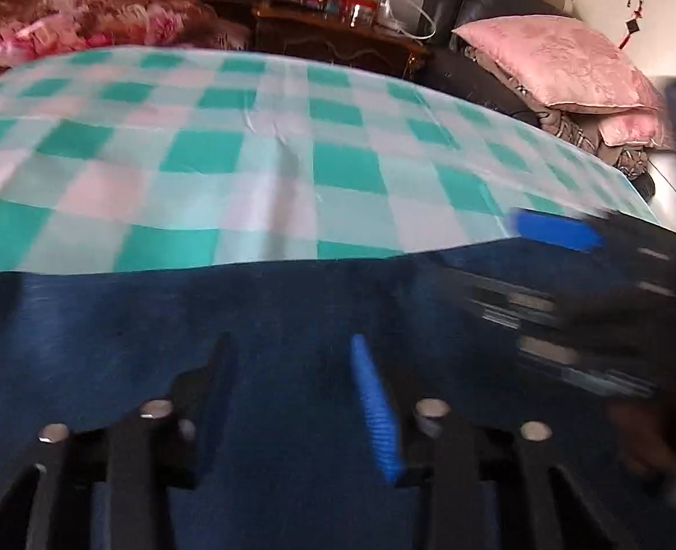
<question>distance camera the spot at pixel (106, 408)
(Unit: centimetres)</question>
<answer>11.2 centimetres.</answer>
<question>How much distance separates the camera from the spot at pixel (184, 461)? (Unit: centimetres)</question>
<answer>6.5 centimetres.</answer>
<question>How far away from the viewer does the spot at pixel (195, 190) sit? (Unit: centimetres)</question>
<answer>21.9 centimetres.</answer>
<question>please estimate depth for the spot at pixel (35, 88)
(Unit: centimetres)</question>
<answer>25.5 centimetres.</answer>
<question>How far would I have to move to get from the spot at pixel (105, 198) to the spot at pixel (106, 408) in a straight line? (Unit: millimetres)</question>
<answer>144 millimetres.</answer>
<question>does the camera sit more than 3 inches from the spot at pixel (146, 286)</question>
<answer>Yes.</answer>
